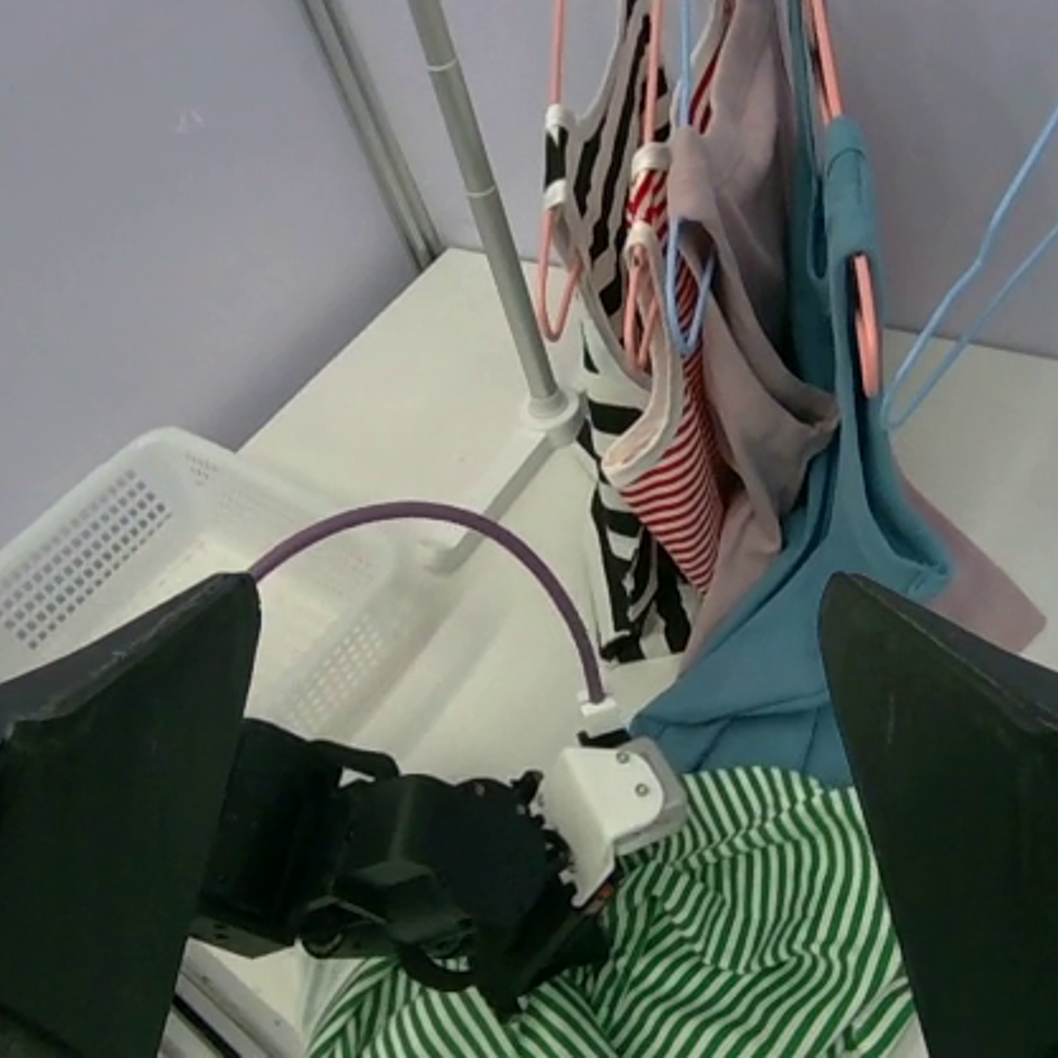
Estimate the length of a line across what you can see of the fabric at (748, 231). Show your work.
Real size ~ 34.1 cm
Edge pixels: (735, 2), (767, 567)
Size in pixels = sqrt((767 - 735)**2 + (567 - 2)**2) = 566 px
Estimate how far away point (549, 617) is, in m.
0.760
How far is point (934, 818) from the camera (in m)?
0.105
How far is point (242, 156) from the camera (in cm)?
97.9
